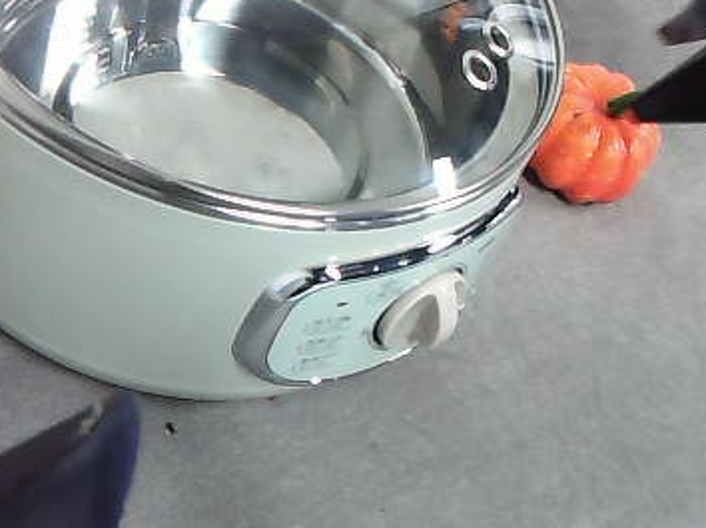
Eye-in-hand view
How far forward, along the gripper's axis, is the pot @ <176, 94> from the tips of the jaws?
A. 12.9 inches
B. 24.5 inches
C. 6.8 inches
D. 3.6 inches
A
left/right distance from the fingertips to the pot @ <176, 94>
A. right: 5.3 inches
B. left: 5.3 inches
B
